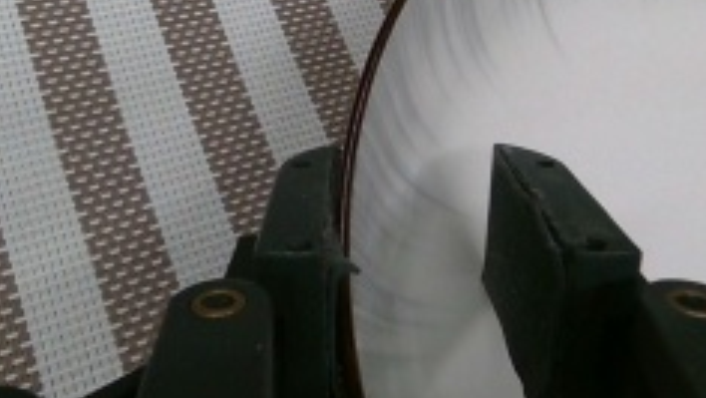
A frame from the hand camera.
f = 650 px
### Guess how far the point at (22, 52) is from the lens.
113 millimetres

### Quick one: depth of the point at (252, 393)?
59 millimetres

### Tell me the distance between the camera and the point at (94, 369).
100 millimetres

